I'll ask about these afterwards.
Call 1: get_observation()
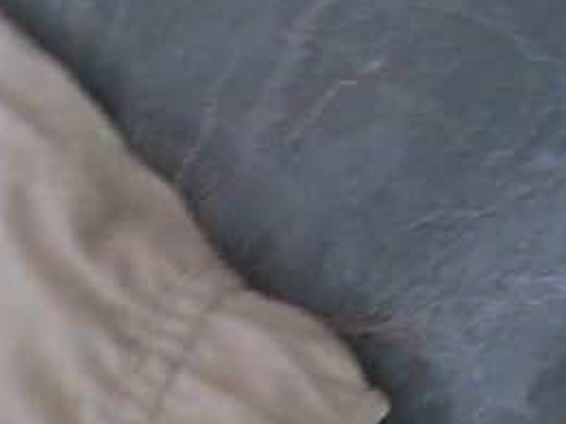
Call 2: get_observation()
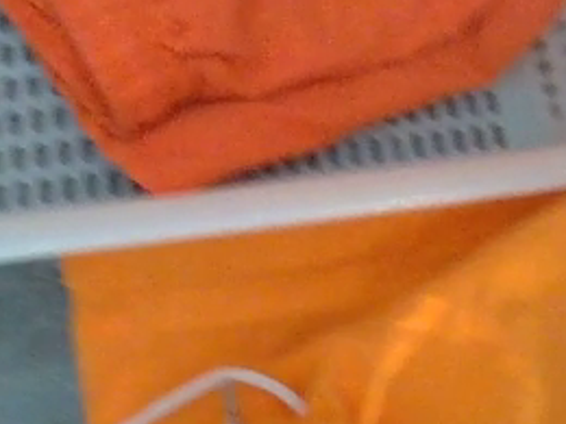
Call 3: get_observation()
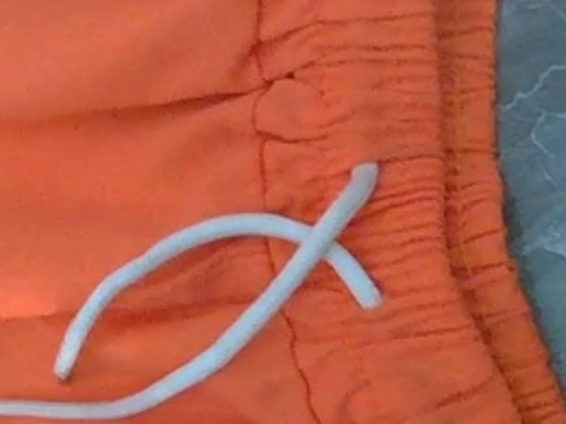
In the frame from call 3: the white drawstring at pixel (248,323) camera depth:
20.3 cm
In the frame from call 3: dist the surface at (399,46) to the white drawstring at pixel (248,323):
7.3 cm
